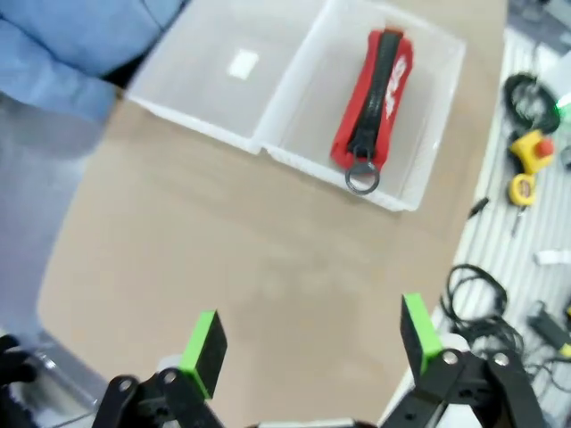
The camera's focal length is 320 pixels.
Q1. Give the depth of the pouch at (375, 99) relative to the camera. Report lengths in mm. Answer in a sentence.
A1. The pouch at (375, 99) has a depth from the camera of 358 millimetres.

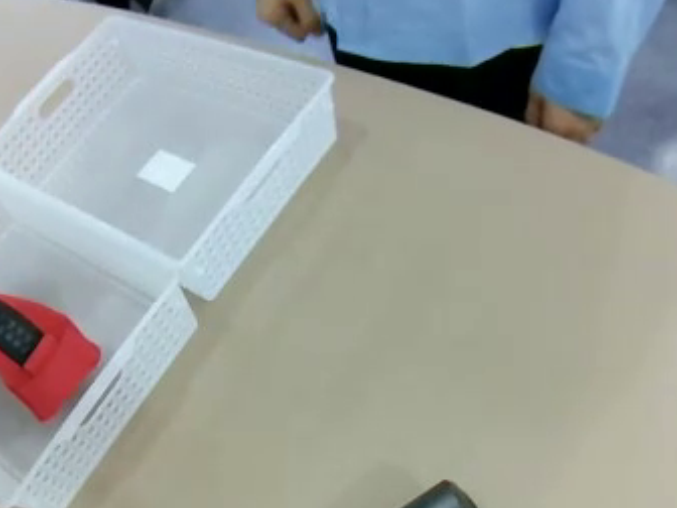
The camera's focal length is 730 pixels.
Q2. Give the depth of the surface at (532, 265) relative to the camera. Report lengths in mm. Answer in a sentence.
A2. The surface at (532, 265) has a depth from the camera of 553 millimetres.

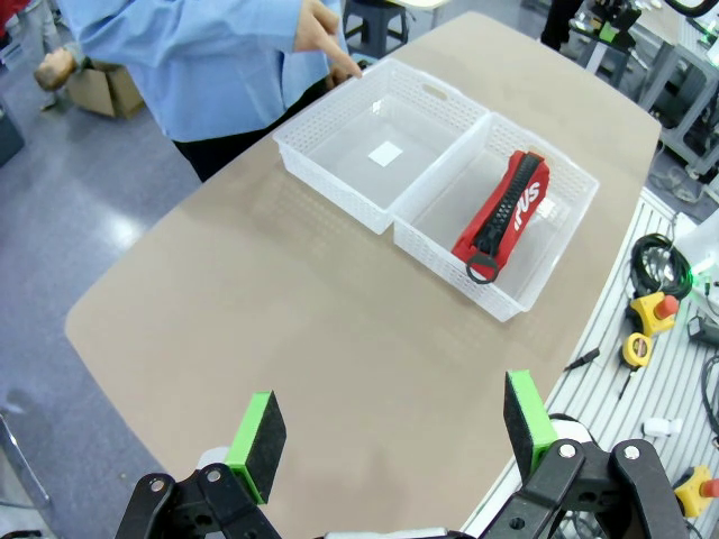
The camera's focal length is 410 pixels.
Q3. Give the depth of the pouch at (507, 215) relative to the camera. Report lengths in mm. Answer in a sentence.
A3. The pouch at (507, 215) has a depth from the camera of 494 millimetres.

